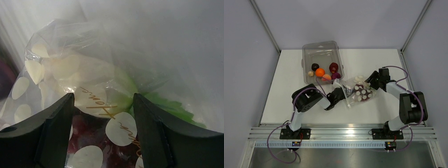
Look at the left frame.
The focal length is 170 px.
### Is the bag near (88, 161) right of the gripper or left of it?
Left.

